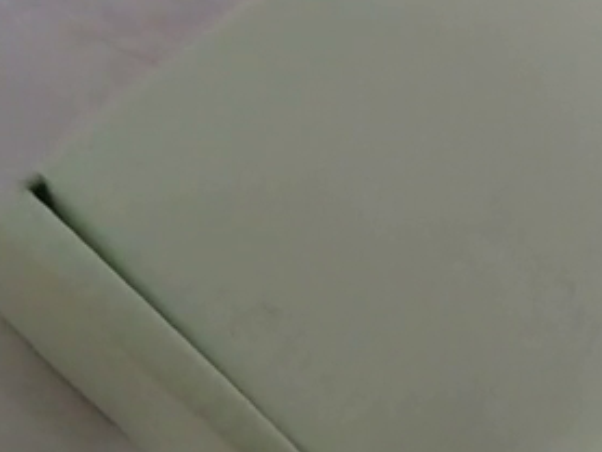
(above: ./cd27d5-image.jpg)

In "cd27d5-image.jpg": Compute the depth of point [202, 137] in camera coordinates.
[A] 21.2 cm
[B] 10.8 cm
B

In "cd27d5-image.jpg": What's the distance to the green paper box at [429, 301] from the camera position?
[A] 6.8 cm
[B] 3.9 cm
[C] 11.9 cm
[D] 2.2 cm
C

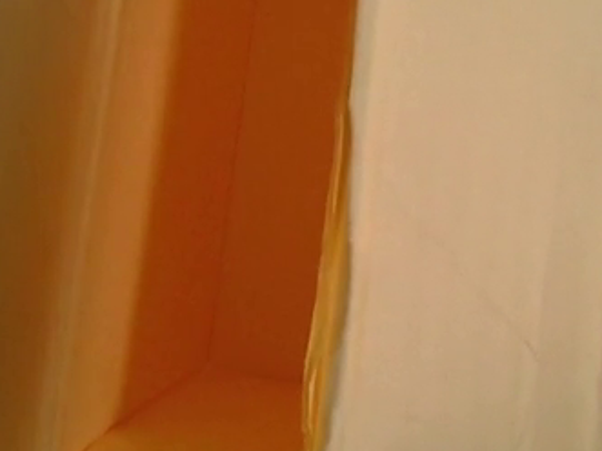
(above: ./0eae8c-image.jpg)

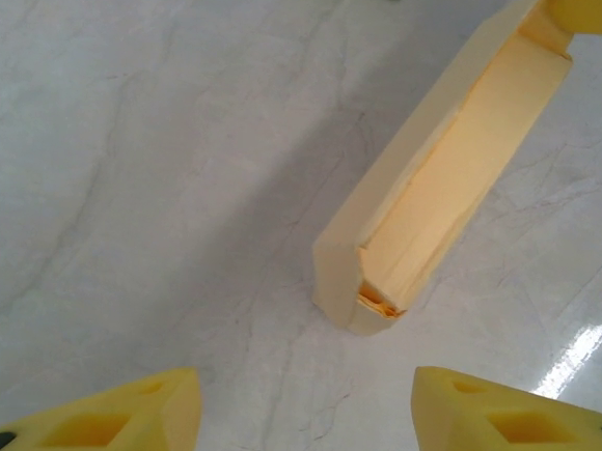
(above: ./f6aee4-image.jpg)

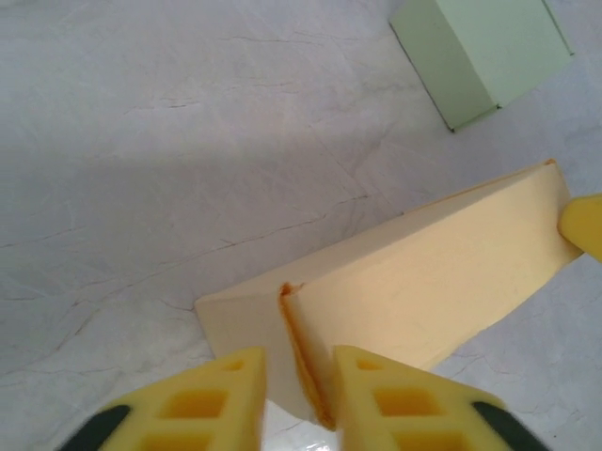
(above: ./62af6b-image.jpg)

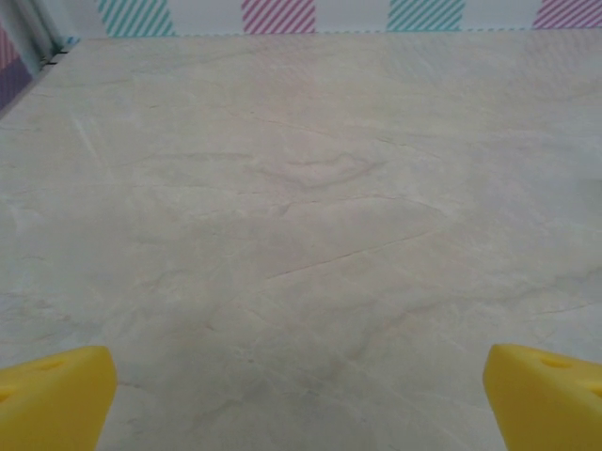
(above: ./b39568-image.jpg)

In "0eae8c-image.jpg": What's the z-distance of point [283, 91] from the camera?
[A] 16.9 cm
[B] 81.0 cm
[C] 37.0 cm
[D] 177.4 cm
A

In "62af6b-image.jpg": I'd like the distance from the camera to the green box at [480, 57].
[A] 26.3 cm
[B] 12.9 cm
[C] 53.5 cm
A

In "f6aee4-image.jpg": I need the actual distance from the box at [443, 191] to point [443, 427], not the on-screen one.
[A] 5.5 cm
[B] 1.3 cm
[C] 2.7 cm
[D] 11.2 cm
D

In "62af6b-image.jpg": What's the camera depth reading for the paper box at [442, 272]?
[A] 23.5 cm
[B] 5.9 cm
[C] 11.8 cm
C

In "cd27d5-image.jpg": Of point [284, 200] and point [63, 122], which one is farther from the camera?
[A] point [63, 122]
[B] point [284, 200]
A

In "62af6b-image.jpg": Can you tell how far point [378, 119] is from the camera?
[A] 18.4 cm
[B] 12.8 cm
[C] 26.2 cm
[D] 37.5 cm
C

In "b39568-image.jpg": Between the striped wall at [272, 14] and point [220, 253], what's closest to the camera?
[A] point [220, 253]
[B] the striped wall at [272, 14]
A

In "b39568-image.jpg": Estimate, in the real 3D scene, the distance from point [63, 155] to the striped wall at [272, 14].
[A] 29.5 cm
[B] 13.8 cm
A

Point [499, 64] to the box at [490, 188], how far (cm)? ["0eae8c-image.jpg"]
1.2 cm

